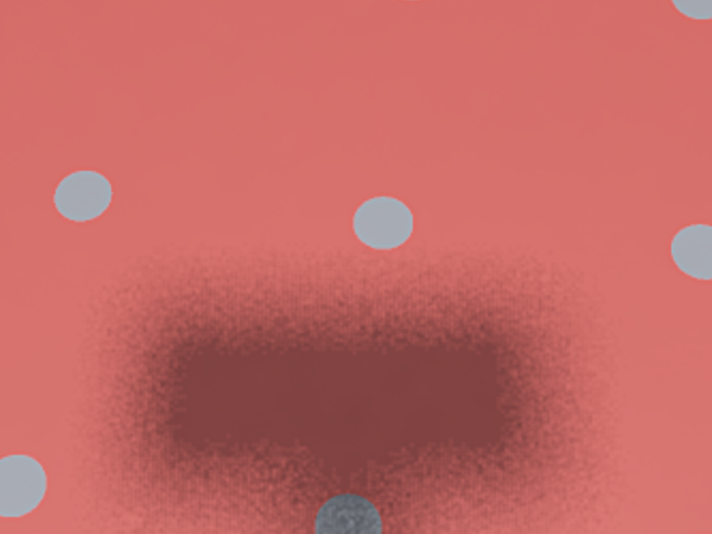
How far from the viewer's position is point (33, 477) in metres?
0.152

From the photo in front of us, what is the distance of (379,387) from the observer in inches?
6.20

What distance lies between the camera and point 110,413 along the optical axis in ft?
0.511

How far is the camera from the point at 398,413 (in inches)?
6.14

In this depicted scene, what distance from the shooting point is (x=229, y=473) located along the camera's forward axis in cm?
15.2

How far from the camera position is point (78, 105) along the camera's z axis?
0.587ft

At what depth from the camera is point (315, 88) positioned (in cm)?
18.0

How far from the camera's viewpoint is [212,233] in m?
0.168

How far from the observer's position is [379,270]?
0.166 m
